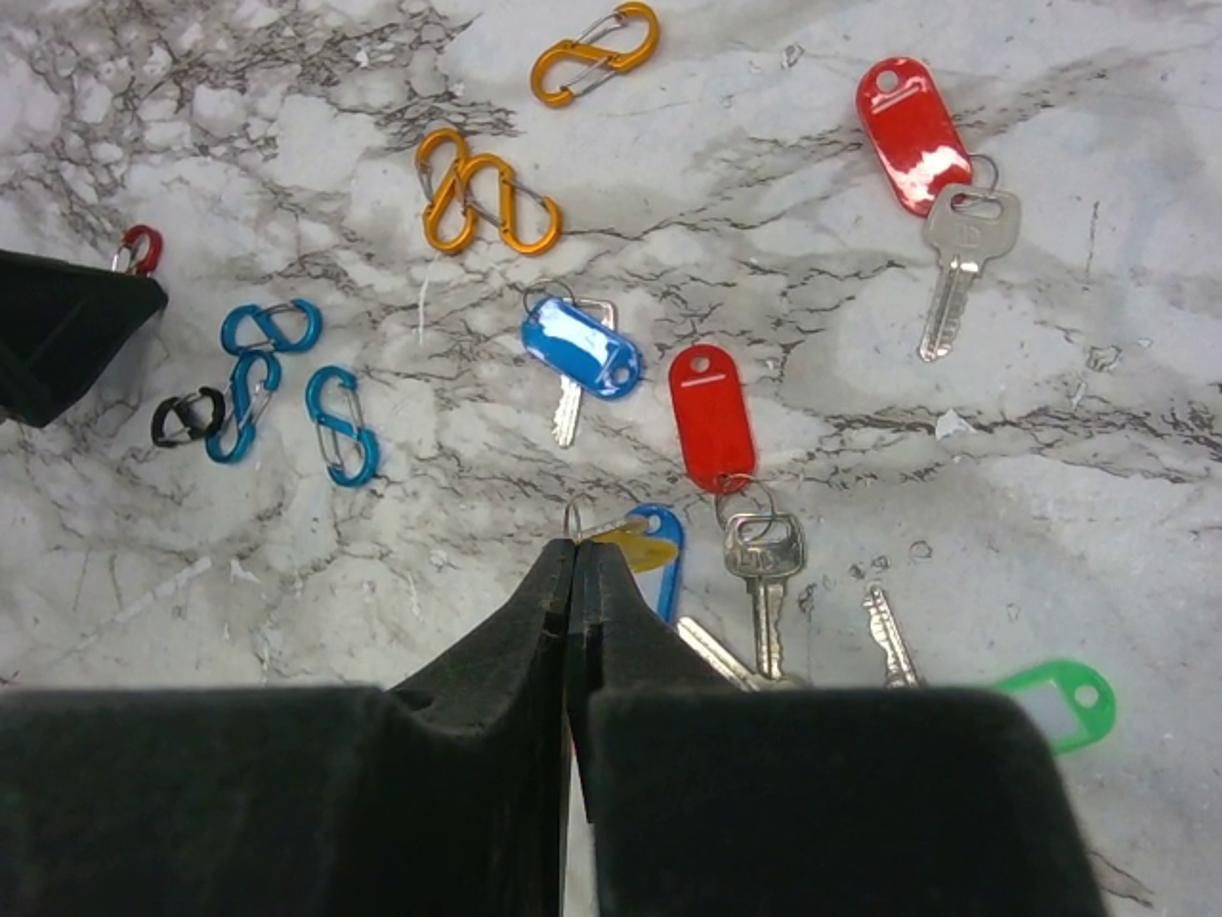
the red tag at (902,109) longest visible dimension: 1.7 inches.
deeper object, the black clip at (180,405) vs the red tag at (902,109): The black clip.
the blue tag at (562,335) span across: 0.8 inches.
